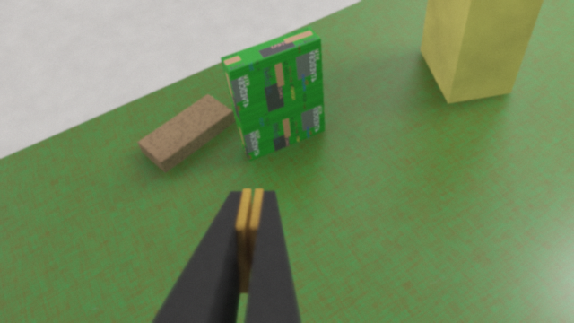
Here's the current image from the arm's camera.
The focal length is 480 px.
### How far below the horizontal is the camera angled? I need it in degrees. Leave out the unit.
50

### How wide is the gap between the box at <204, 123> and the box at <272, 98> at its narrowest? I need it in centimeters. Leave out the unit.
3.1

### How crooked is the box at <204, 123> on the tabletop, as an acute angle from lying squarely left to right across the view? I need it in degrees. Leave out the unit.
45

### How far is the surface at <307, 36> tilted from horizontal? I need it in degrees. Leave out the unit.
0

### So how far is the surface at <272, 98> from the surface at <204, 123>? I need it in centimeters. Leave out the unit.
9.1

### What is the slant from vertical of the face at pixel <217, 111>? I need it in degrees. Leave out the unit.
90

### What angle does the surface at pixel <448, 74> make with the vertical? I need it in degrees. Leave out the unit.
0

